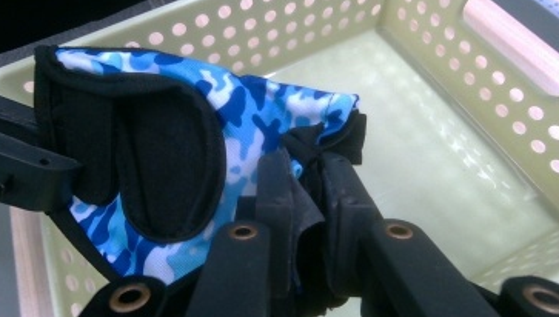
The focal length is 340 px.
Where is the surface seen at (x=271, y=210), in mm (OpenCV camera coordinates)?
(-2, 11, 71)

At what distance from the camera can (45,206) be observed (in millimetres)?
113

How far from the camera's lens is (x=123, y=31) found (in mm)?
186

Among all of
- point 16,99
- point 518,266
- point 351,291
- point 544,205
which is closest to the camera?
point 351,291

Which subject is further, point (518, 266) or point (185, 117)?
point (518, 266)

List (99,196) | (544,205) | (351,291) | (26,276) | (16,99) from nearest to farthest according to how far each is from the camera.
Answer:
(351,291), (99,196), (26,276), (16,99), (544,205)

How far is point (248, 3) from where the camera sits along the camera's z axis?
0.209m

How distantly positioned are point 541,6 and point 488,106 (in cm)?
6.5

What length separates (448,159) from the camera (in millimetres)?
228

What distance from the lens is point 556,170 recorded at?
20.0 cm

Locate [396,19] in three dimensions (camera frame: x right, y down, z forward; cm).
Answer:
(9.2, -10.9, 26.4)

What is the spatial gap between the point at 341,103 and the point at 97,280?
0.180m

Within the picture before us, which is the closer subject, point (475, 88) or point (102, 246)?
point (102, 246)

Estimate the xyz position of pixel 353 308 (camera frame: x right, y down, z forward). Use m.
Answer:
(0.041, 0.085, 0.190)

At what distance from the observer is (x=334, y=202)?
75 millimetres

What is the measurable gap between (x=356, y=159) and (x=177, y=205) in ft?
0.179

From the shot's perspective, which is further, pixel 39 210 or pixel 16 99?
pixel 16 99

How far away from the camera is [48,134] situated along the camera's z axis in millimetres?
113

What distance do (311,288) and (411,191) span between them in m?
0.157

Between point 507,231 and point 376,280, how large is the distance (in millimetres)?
188

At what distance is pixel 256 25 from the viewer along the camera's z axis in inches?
8.85

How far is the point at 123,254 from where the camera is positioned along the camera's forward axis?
4.10 inches

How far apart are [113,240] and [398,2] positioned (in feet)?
0.825
